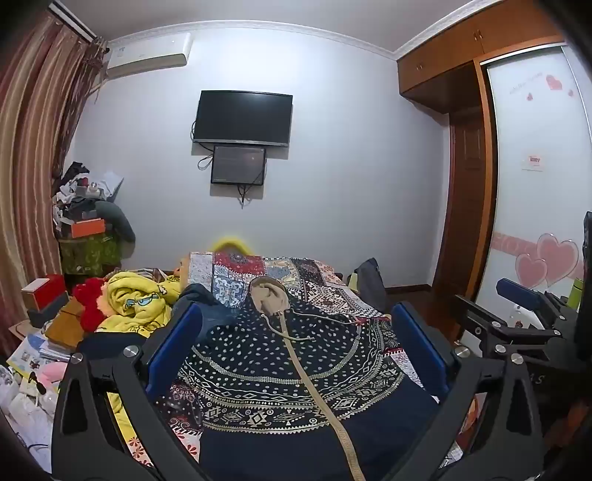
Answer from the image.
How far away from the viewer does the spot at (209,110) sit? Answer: 4.7 feet
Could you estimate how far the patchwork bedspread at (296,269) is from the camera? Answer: 3.3 feet
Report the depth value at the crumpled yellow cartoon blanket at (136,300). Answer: 1.8 feet
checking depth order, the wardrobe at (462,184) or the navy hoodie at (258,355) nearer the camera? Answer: the navy hoodie
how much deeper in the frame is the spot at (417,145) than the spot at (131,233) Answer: 1.3 feet
